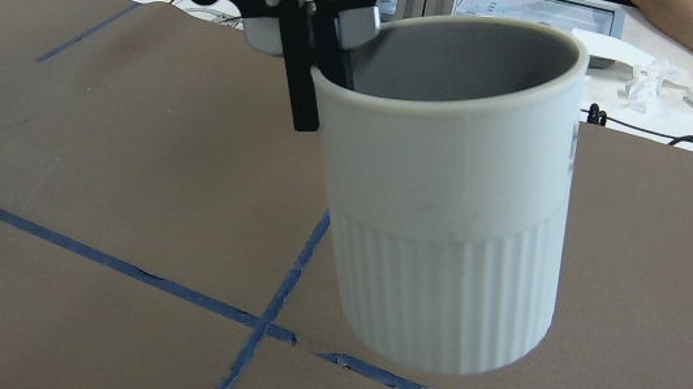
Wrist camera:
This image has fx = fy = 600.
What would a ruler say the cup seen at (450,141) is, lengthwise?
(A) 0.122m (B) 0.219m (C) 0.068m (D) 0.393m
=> A
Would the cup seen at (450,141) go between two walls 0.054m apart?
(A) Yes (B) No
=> B
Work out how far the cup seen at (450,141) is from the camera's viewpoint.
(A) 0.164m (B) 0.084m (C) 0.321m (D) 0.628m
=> A
